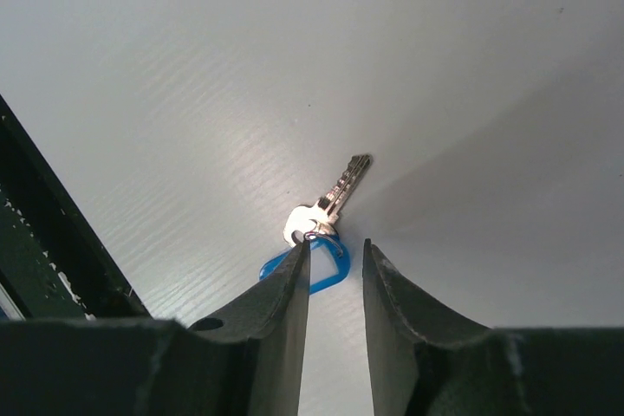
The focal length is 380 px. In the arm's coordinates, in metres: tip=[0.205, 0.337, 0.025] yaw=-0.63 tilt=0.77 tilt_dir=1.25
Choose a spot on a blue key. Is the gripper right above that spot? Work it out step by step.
Blue key: at (343, 185)
Going straight down, the gripper lands at: (344, 241)
Gap right in the picture ≈ 0.000 m
Gap up in the picture ≈ 0.024 m
Picture right, in the arm's axes = (cos(yaw), sin(yaw)) = (cos(-0.63), sin(-0.63)) = (0.808, -0.589)
Picture up, in the arm's axes = (-sin(yaw), cos(yaw)) = (0.589, 0.808)
Move = gap right * picture right + gap up * picture up = 0.000 * (0.808, -0.589) + 0.024 * (0.589, 0.808) = (0.014, 0.019) m
Target = tip + move = (0.205, 0.337) + (0.014, 0.019) = (0.219, 0.356) m
Length of the move = sqrt(0.014^2 + 0.019^2) = 0.024 m
Lined up (within 0.02 m)? 0.024 >= 0.02, so no
